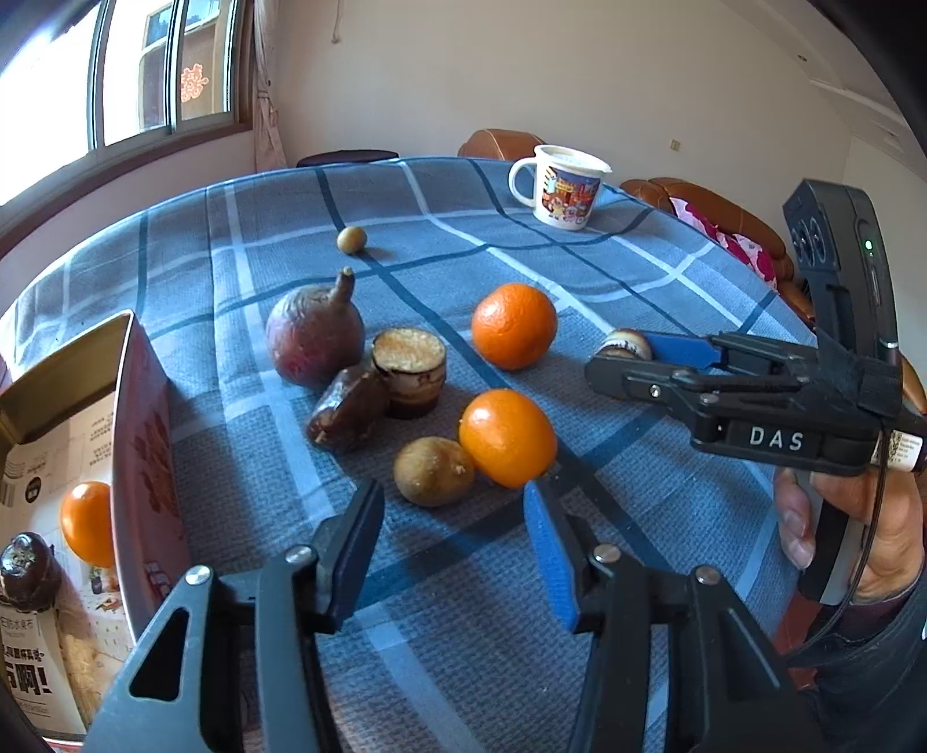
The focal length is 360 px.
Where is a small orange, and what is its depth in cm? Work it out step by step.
Location: (510, 438)
Opposite edges: (473, 459), (542, 411)
Size in the image = sqrt((542 - 473)^2 + (459 - 411)^2) = 84 px
Real size ≈ 3.2 cm
Depth = focal length * real size / size in the image = 360 * 3.2 / 84 = 13.7 cm
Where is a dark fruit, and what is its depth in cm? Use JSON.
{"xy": [313, 325], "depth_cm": 14.3}
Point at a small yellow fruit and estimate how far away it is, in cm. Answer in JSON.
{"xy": [352, 239], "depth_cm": 27.5}
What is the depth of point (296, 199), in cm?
30.4
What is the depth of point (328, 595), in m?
0.064
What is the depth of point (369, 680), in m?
0.083
